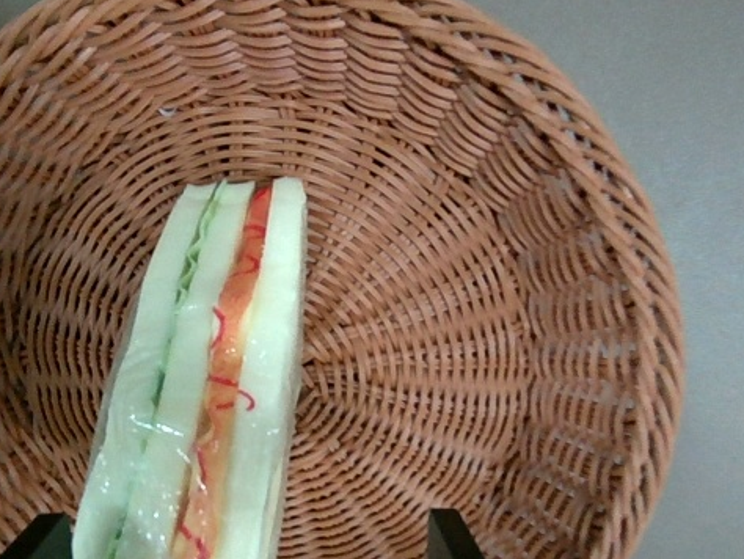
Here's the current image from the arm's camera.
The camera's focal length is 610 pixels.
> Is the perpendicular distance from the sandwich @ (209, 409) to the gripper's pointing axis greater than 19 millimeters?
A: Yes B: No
A
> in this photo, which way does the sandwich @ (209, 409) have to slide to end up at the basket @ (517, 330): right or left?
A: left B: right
B
